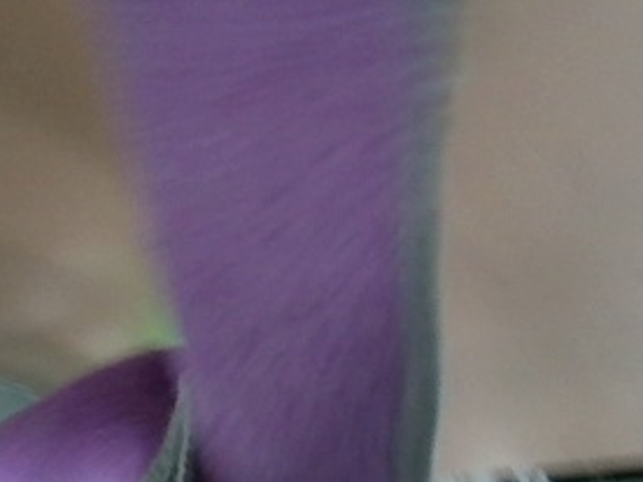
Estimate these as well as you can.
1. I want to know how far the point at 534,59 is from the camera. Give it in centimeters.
about 51.4 cm
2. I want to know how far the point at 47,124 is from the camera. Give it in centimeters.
about 55.0 cm
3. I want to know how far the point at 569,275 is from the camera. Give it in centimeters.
about 79.2 cm
